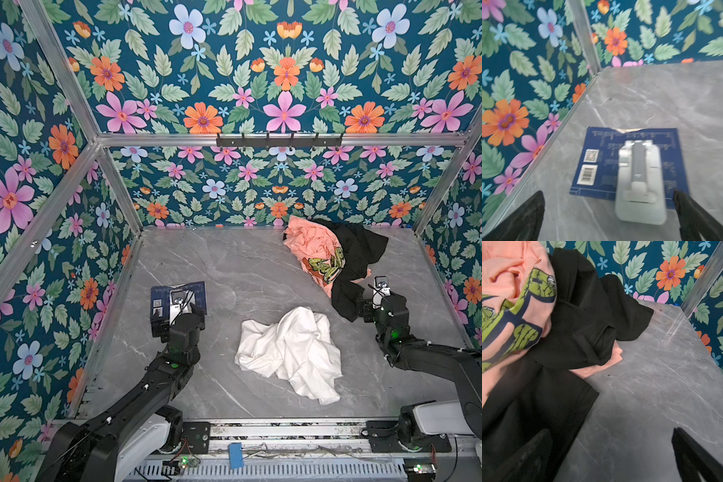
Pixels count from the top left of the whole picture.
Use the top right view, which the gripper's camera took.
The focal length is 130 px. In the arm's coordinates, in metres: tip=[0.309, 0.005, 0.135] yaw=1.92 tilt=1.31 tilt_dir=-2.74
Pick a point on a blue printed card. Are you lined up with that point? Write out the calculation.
Blue printed card: pixel (599, 162)
Where the gripper would land if it went straight down: (630, 236)
Gap right in the image ≈ -0.043 m
Gap up in the image ≈ 0.100 m
Image right, in the arm's axes = (cos(yaw), sin(yaw)) = (cos(1.92), sin(1.92)) = (-0.342, 0.940)
Image up, in the arm's axes = (-sin(yaw), cos(yaw)) = (-0.940, -0.342)
Move = gap right × image right + gap up × image up = -0.043 × (-0.342, 0.940) + 0.100 × (-0.940, -0.342) = (-0.079, -0.075) m
New position = tip + move = (0.309, 0.005) + (-0.079, -0.075) = (0.230, -0.070) m
Length of the move = √((-0.079)² + (-0.075)²) = 0.109 m
Lined up (within 0.02 m)? 0.109 ≥ 0.02, so no
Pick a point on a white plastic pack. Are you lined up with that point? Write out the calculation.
White plastic pack: pixel (641, 188)
Where the gripper would land if it went straight down: (630, 236)
Gap right in the image ≈ 0.024 m
Gap up in the image ≈ 0.041 m
Image right, in the arm's axes = (cos(yaw), sin(yaw)) = (cos(1.92), sin(1.92)) = (-0.342, 0.940)
Image up, in the arm's axes = (-sin(yaw), cos(yaw)) = (-0.940, -0.342)
Move = gap right × image right + gap up × image up = 0.024 × (-0.342, 0.940) + 0.041 × (-0.940, -0.342) = (-0.047, 0.009) m
New position = tip + move = (0.309, 0.005) + (-0.047, 0.009) = (0.262, 0.014) m
Length of the move = √((-0.047)² + 0.009²) = 0.048 m
Lined up (within 0.02 m)? 0.048 ≥ 0.02, so no
